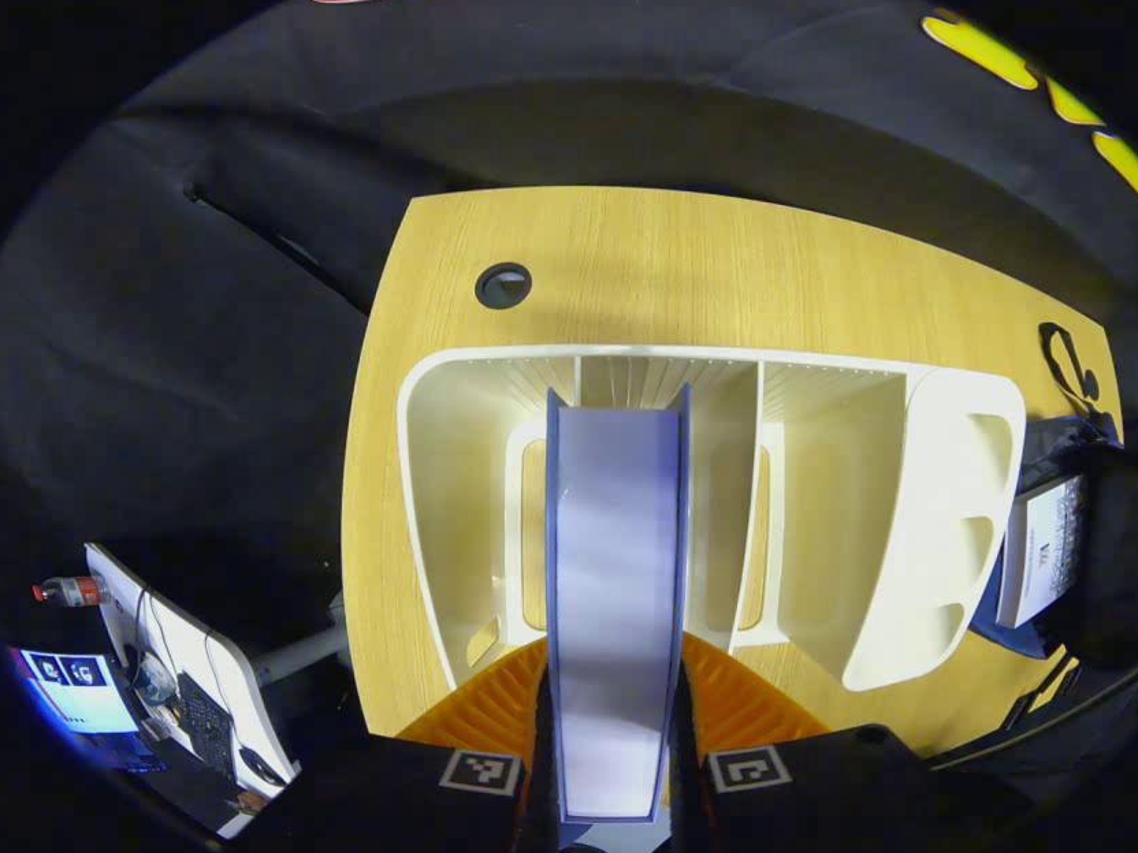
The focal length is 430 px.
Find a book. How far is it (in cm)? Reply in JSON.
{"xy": [614, 593], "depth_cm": 11.6}
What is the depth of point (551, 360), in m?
0.19
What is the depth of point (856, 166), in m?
0.29
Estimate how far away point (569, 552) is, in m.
0.12
